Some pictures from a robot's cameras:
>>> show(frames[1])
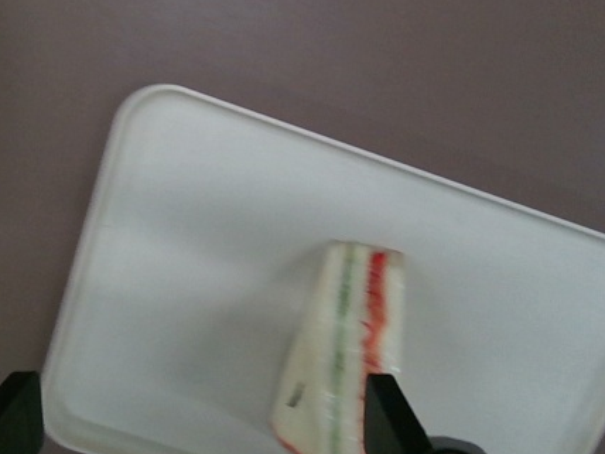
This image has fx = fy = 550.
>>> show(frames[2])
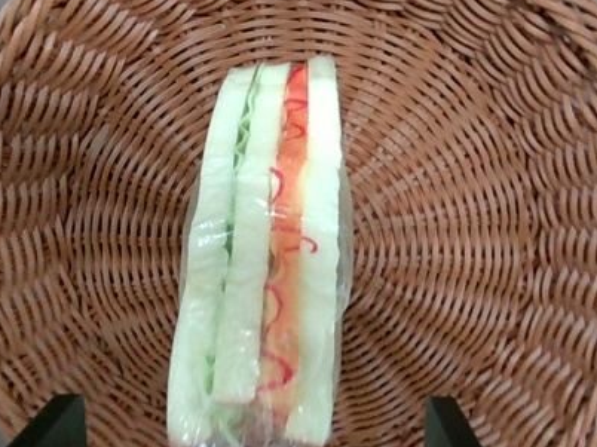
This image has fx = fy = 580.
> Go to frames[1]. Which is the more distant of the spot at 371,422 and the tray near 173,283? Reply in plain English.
The tray near 173,283 is more distant.
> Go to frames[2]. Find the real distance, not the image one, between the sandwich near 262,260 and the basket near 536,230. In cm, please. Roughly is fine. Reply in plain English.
About 15 cm.
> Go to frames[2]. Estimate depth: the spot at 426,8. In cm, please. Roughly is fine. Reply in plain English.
Somewhere near 24 cm.
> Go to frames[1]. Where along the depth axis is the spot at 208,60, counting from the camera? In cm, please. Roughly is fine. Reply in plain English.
I'd estimate 34 cm.
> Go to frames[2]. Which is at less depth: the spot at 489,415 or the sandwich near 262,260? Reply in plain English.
Pretty sure it's the sandwich near 262,260.
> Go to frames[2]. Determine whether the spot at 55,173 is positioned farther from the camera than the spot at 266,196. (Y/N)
Y
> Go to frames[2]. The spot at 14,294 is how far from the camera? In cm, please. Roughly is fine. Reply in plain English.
I'd estimate 25 cm.
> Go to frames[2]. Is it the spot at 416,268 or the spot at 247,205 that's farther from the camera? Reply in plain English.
The spot at 416,268 is the more distant one.
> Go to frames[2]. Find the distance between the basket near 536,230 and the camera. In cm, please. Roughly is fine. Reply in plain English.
Close to 26 cm.
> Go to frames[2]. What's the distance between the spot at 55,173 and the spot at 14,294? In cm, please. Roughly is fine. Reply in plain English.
Straight line: 6 cm.
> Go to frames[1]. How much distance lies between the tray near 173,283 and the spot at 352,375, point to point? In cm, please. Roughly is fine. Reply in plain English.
It's about 14 cm.
